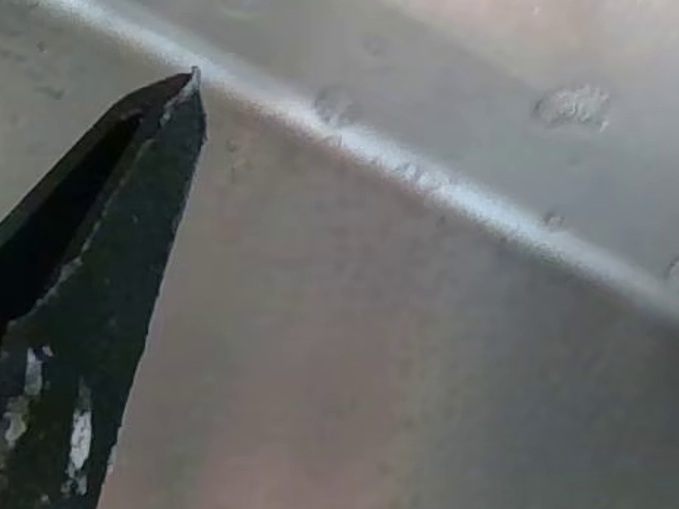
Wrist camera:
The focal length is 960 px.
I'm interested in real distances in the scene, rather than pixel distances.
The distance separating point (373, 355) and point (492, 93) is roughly 4 inches.
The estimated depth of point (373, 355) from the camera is 11 inches.
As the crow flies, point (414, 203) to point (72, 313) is 9 inches.
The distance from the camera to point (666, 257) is 14 inches.
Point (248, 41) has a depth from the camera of 12 inches.
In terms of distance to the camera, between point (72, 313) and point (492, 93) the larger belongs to point (492, 93).
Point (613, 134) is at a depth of 13 inches.
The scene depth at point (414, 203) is 13 inches.
